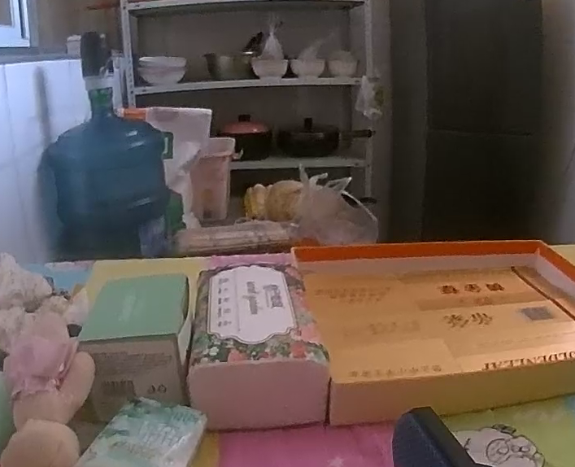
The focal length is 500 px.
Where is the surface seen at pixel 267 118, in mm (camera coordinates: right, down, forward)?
(-80, -529, 2279)

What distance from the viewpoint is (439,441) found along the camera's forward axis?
92mm

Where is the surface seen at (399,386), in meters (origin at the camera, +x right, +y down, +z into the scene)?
(0.073, 0.094, 0.300)

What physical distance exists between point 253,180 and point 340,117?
0.53 metres

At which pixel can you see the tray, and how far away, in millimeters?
(490, 385), 310 millimeters

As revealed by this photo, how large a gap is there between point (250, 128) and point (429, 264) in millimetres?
1709

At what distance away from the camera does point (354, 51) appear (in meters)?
2.16

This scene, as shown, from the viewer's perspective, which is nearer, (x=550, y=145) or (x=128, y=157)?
(x=128, y=157)

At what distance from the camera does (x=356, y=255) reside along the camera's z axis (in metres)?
0.52

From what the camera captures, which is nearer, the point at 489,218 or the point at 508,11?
the point at 508,11

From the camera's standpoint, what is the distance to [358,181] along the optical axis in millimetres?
2203

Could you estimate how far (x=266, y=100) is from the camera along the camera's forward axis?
2255mm

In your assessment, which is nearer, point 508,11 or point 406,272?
point 406,272

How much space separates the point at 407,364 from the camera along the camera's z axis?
36.6cm

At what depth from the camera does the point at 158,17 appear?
211.8 centimetres

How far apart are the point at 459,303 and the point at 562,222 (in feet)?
6.45

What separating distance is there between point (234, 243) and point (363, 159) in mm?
1167

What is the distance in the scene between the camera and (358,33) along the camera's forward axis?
2067mm
